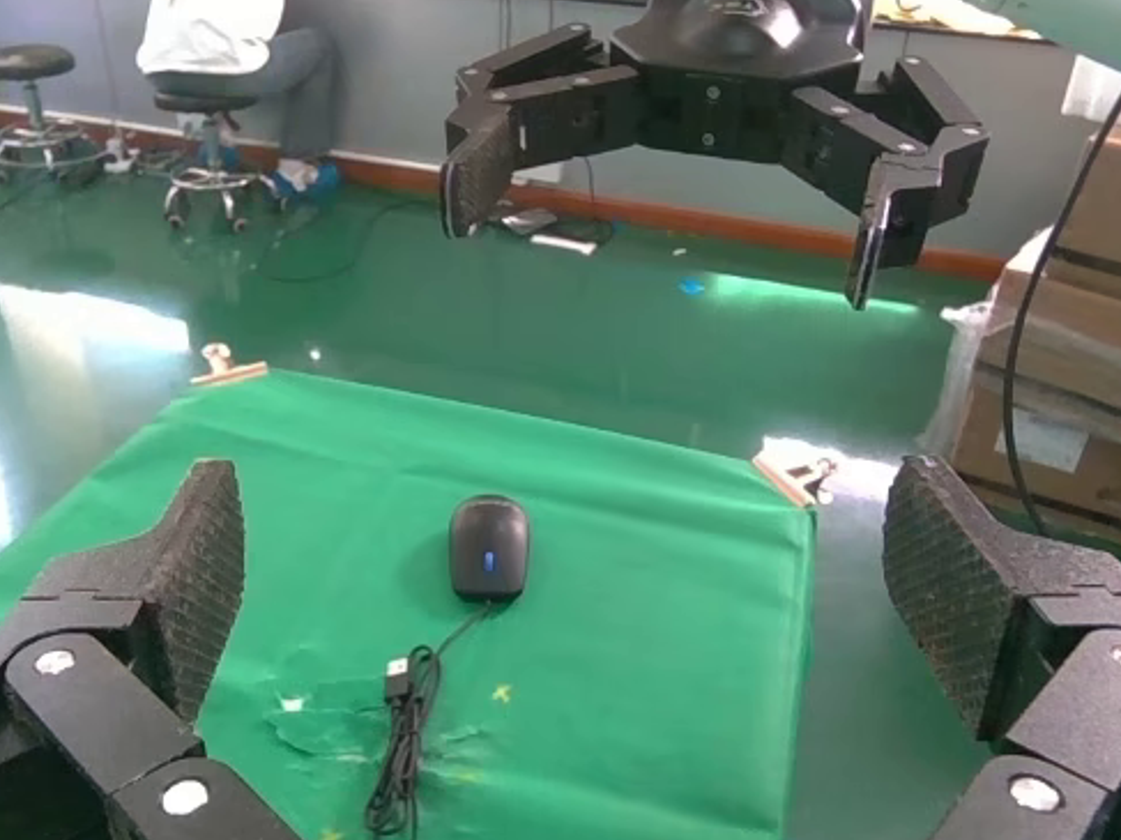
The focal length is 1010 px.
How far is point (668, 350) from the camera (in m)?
2.530
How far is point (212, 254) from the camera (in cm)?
295.3
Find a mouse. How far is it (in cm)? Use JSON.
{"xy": [491, 521], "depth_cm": 74.6}
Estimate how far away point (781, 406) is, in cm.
231.2
